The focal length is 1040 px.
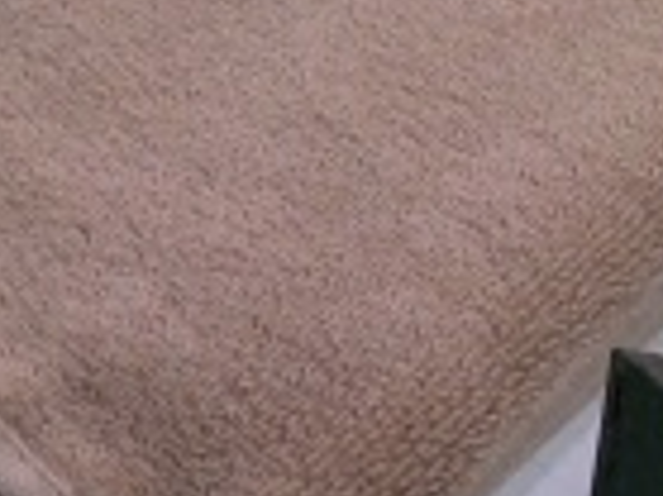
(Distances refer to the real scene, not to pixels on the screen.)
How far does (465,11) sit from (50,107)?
8.6 cm

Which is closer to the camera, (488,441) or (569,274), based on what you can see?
(488,441)

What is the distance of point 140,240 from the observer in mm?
156

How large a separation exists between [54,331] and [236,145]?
0.160ft

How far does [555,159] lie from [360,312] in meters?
0.052

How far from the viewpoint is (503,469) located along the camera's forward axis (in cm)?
16.3

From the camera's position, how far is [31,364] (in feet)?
0.452

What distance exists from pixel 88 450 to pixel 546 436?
0.078 m

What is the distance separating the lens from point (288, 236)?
16.3 centimetres

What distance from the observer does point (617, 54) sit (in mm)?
212

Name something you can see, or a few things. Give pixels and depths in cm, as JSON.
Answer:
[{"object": "towel", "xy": [279, 150], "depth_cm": 17.6}]

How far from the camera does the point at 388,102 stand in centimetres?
19.0

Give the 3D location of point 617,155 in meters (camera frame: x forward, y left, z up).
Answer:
(0.191, -0.047, 0.015)

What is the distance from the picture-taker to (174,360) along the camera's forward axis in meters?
0.142

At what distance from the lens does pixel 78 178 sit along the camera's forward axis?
162 mm

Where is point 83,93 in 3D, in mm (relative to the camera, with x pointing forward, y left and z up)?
(176, 43, 26)
